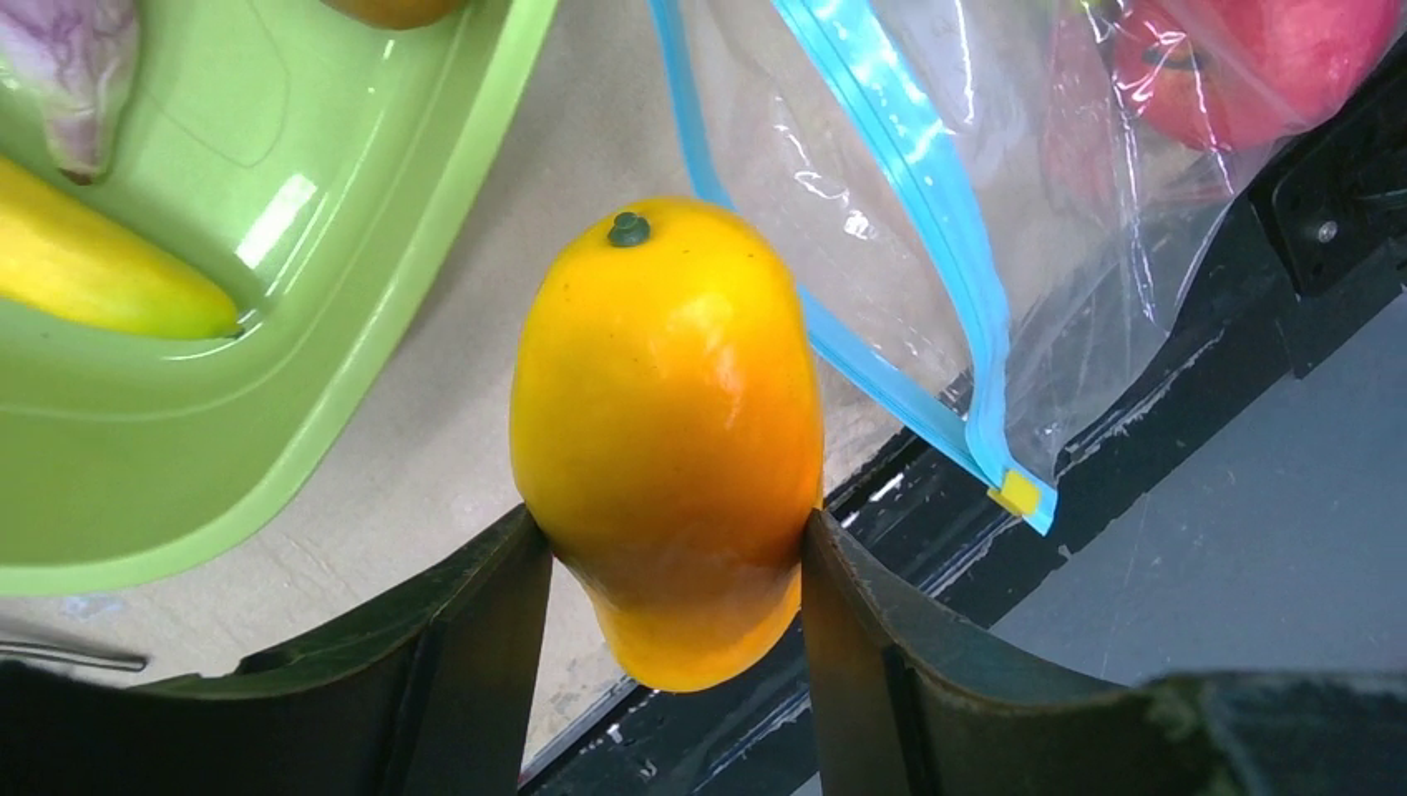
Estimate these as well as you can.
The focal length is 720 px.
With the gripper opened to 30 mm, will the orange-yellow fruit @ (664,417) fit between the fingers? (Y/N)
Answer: N
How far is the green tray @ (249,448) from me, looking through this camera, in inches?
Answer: 7.5 in
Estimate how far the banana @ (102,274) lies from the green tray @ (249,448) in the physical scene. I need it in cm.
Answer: 5.9 cm
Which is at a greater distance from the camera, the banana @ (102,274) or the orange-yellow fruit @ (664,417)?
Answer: The banana
